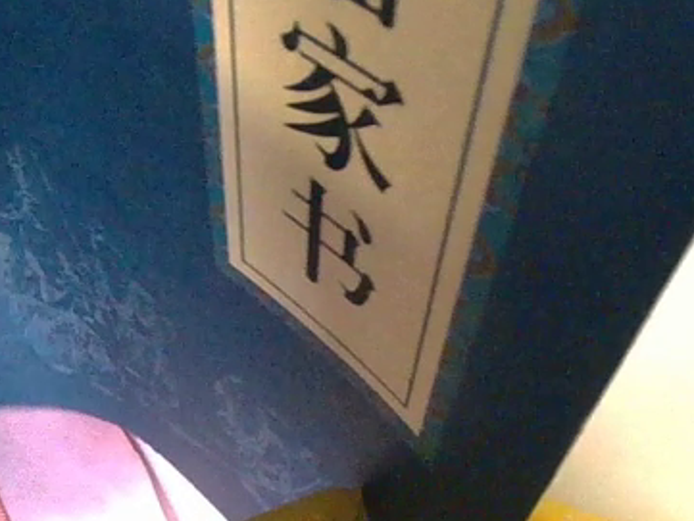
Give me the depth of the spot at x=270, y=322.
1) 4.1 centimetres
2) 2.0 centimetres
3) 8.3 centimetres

3) 8.3 centimetres

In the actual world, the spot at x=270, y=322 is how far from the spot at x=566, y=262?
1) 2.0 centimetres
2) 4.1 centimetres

2) 4.1 centimetres

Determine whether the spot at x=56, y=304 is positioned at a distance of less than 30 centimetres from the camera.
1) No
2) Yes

2) Yes

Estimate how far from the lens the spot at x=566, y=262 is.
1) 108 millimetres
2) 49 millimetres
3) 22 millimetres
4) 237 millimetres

2) 49 millimetres

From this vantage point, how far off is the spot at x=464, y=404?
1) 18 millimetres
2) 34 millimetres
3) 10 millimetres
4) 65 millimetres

4) 65 millimetres

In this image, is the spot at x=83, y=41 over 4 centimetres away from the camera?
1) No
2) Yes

2) Yes

